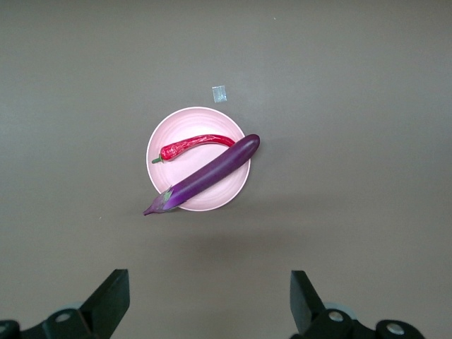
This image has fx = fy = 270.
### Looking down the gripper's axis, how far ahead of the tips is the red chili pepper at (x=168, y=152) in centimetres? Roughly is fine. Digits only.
36

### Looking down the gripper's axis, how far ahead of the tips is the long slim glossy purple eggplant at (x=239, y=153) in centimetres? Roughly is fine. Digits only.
33

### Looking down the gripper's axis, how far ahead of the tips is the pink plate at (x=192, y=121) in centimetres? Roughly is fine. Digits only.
37

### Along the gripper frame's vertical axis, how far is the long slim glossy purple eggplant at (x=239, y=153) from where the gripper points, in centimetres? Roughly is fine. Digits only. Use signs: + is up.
7

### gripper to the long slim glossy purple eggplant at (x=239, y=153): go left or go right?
right

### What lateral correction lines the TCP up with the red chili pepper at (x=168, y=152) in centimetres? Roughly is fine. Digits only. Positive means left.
10

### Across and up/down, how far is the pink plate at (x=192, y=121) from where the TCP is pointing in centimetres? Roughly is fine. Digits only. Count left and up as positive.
6, 13

